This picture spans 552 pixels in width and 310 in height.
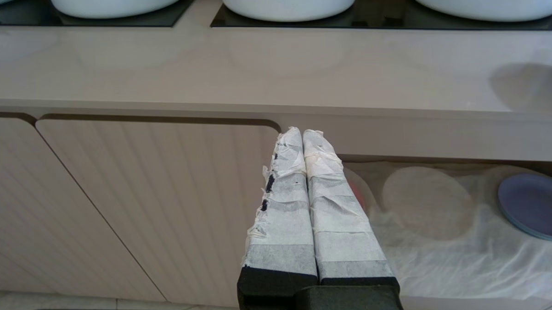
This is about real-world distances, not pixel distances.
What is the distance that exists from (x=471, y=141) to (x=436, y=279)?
1.601 feet

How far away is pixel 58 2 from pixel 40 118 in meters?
0.345

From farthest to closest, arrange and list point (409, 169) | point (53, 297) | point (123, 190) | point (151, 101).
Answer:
point (53, 297) → point (409, 169) → point (123, 190) → point (151, 101)

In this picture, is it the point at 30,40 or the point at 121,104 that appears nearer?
the point at 121,104

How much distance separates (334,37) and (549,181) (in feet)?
2.398

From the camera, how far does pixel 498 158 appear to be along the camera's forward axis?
0.475 metres

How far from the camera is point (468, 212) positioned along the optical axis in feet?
2.548

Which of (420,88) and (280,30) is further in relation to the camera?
(280,30)

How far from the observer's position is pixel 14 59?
1.787 feet

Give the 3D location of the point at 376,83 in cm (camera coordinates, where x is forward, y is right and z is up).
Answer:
(46.0, 15.4, 11.0)

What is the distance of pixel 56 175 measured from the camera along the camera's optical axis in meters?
0.550

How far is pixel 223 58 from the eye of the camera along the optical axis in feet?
1.733

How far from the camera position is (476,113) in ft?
1.354

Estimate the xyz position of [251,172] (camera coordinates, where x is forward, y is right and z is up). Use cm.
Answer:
(51.2, -4.2, -3.0)

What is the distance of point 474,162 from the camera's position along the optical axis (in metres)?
0.897

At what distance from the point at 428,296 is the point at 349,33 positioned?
73.1 cm

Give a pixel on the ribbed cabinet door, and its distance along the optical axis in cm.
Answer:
(134, 205), 59.8 cm

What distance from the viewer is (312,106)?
42.2cm
